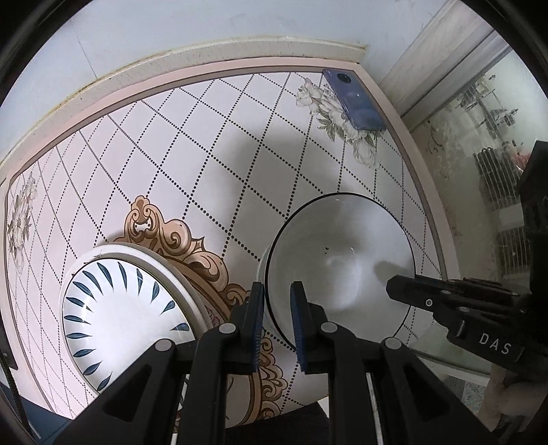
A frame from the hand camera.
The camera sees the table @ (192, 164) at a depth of 23.3 centimetres.
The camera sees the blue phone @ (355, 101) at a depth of 29.4 centimetres.
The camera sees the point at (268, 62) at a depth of 28.9 centimetres.
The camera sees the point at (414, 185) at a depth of 28.9 centimetres.
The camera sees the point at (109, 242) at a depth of 19.8 centimetres.
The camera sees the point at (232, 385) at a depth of 19.0 centimetres.
